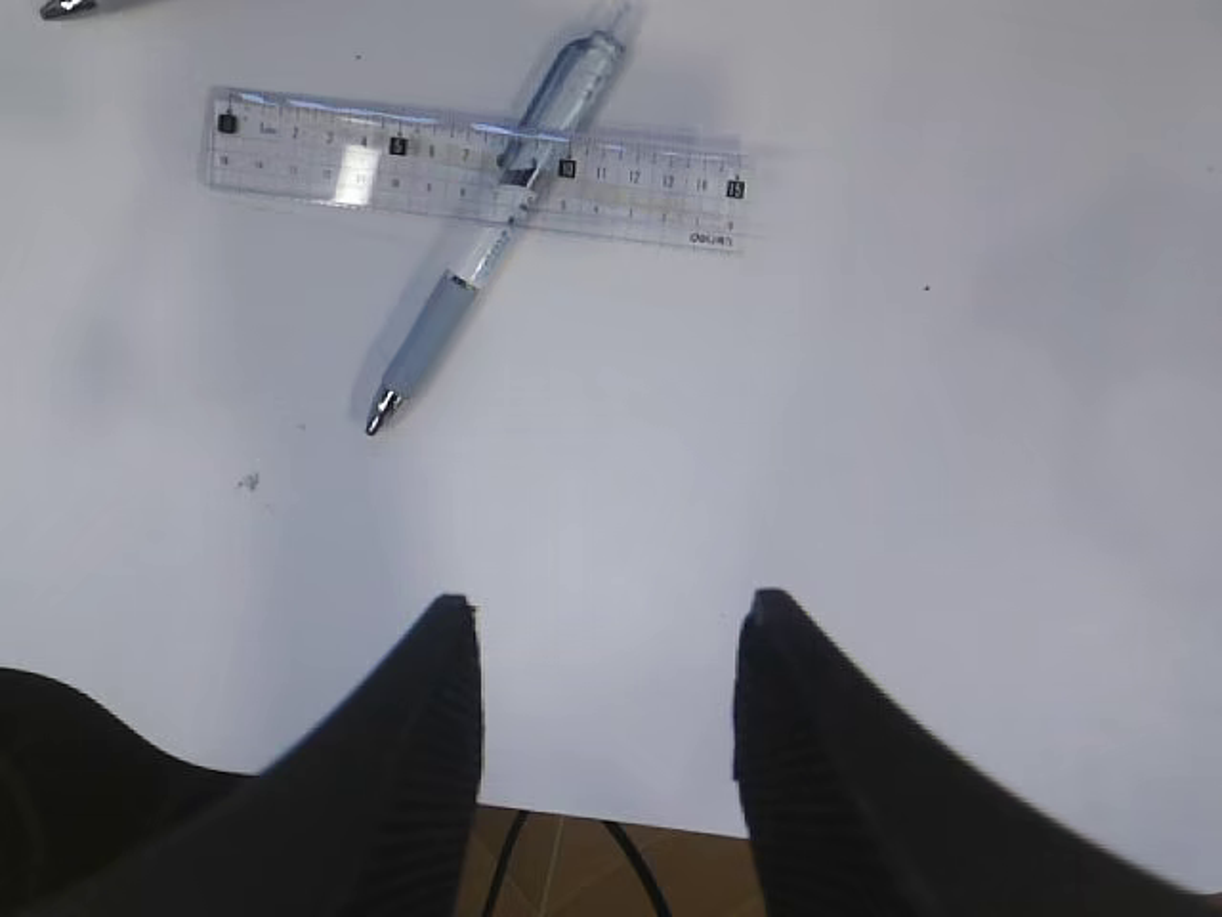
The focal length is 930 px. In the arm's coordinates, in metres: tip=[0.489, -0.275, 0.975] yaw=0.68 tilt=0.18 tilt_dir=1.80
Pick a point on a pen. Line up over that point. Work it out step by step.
Pen: at (493, 234)
Where the gripper would land: (548, 355)
Error right in the image ≈ -0.017 m
Error up in the image ≈ 0.038 m
Image right, in the arm's axes = (cos(yaw), sin(yaw)) = (cos(0.68), sin(0.68)) = (0.778, 0.629)
Image up, in the arm's axes = (-sin(yaw), cos(yaw)) = (-0.629, 0.778)
Move = error right × image right + error up × image up = -0.017 × (0.778, 0.629) + 0.038 × (-0.629, 0.778) = (-0.037, 0.019) m
Target = tip + move = (0.489, -0.275) + (-0.037, 0.019) = (0.452, -0.256) m
Distance to move = √((-0.037)² + 0.019²) = 0.042 m
Lined up before the move (within 0.02 m)? 0.042 ≥ 0.02, so no
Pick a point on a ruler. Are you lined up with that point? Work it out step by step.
Ruler: at (650, 191)
Where the gripper would land: (548, 355)
Error right in the image ≈ 0.031 m
Error up in the image ≈ 0.050 m
Image right, in the arm's axes = (cos(yaw), sin(yaw)) = (cos(0.68), sin(0.68)) = (0.778, 0.629)
Image up, in the arm's axes = (-sin(yaw), cos(yaw)) = (-0.629, 0.778)
Move = error right × image right + error up × image up = 0.031 × (0.778, 0.629) + 0.050 × (-0.629, 0.778) = (-0.007, 0.058) m
Target = tip + move = (0.489, -0.275) + (-0.007, 0.058) = (0.482, -0.217) m
Distance to move = √((-0.007)² + 0.058²) = 0.058 m
Lined up (within 0.02 m)? 0.058 ≥ 0.02, so no
